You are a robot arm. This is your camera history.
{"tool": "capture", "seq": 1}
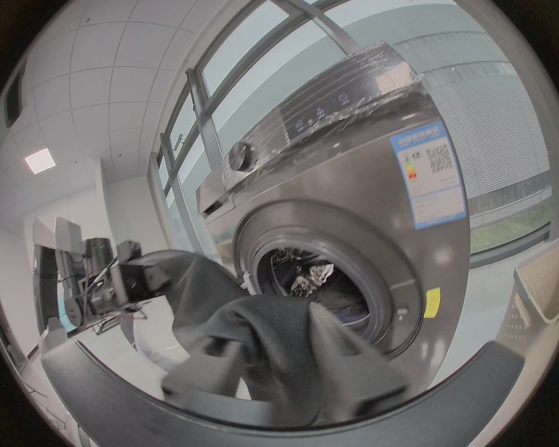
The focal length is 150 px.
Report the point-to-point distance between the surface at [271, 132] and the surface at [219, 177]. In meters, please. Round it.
Approx. 0.18 m

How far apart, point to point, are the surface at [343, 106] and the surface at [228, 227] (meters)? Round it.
Approx. 0.35 m

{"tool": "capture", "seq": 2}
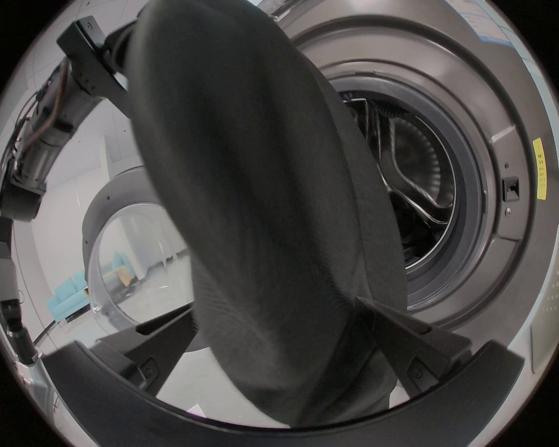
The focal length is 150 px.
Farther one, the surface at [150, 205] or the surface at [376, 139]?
The surface at [376, 139]

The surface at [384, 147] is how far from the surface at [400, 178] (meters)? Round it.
Approx. 0.09 m

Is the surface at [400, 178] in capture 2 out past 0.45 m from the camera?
No

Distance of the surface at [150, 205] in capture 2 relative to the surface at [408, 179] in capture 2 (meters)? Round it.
Approx. 0.58 m

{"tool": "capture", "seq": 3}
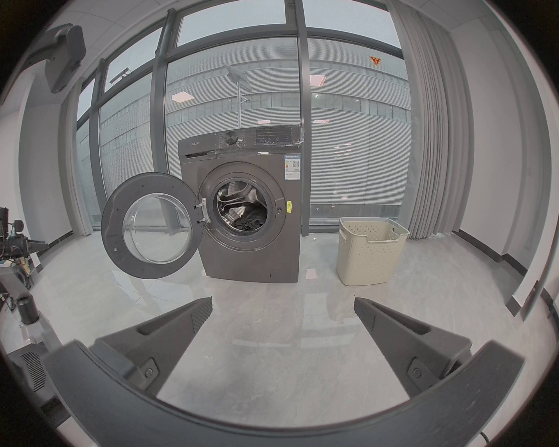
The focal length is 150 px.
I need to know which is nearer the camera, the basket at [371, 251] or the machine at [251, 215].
The basket

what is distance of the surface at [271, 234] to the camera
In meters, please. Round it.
Approx. 0.74 m

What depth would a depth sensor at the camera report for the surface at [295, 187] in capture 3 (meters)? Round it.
Approx. 0.64 m

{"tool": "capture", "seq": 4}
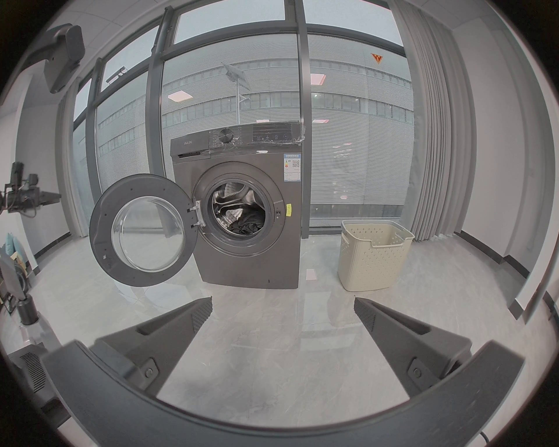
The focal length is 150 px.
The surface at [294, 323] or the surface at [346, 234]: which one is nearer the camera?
The surface at [294, 323]

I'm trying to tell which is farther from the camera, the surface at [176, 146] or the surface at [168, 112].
The surface at [168, 112]

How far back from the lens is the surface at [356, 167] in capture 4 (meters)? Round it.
Approx. 1.23 m

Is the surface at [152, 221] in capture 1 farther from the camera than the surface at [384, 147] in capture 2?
Yes

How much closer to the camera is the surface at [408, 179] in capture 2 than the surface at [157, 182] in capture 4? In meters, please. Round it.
0.17 m

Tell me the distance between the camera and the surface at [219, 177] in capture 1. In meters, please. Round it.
Approx. 0.33 m

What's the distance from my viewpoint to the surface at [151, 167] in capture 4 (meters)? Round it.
Approx. 1.17 m

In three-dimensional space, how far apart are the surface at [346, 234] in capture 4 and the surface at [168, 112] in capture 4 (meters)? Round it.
Approx. 1.90 m

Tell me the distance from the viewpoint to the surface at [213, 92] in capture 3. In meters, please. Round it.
Approx. 1.08 m

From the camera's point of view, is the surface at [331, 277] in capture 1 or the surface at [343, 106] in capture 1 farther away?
The surface at [331, 277] in capture 1

